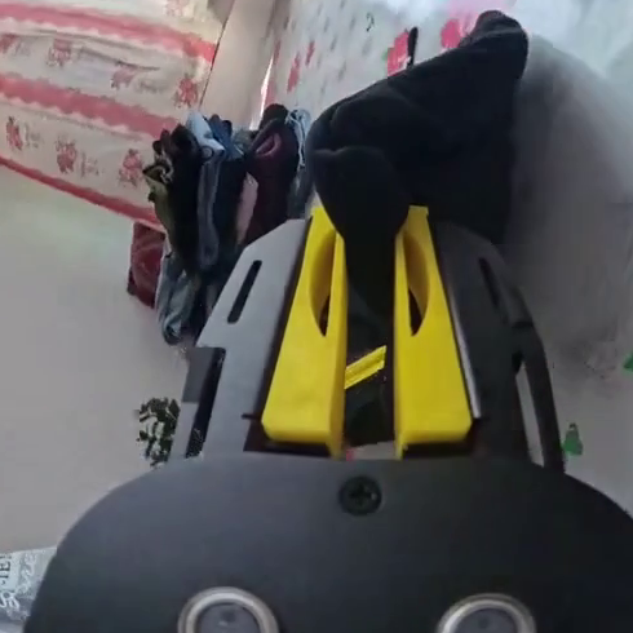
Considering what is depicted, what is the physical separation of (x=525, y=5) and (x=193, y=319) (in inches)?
41.06

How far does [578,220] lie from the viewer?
0.205 m

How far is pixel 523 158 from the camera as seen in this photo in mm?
242

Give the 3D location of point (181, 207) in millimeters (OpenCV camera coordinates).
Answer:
(-308, -230, 759)

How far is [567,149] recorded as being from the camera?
0.202 m

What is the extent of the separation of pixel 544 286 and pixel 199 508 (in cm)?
26.6

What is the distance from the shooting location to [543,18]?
189 millimetres

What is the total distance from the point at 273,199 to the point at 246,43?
1047 mm

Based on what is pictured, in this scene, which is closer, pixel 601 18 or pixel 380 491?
pixel 380 491

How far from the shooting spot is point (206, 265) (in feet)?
2.870

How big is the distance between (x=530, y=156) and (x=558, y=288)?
108mm

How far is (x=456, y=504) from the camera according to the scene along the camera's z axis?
0.050 meters

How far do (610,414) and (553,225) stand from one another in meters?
0.140

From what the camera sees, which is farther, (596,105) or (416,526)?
(596,105)

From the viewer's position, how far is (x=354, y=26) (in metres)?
0.528

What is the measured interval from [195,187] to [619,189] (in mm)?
758

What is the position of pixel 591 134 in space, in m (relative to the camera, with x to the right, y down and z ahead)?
(0.191, -0.113, 0.182)

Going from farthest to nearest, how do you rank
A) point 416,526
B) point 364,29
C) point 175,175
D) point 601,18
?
point 175,175 → point 364,29 → point 601,18 → point 416,526

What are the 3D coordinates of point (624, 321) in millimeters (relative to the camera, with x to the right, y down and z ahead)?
(191, 16, 180)

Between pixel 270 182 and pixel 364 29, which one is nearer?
pixel 364 29

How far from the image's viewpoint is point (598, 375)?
0.199 m

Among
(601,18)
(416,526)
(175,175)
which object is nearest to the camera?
(416,526)

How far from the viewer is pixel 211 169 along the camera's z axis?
0.692 m
